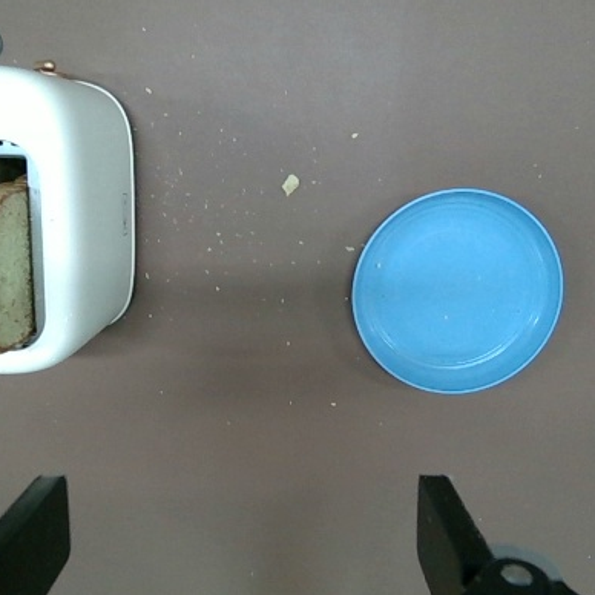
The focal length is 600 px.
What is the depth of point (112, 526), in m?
0.636
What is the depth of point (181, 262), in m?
0.579
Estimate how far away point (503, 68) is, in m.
0.539
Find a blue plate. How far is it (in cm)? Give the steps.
Position in the image: (459, 273)
Edges: (353, 291), (562, 291)
Size in pixels = 562 - 353 = 209 px
True size ≈ 19.6 cm
Distance = focal length × true size / size in pixels = 600 × 19.6 / 209 = 56.3 cm
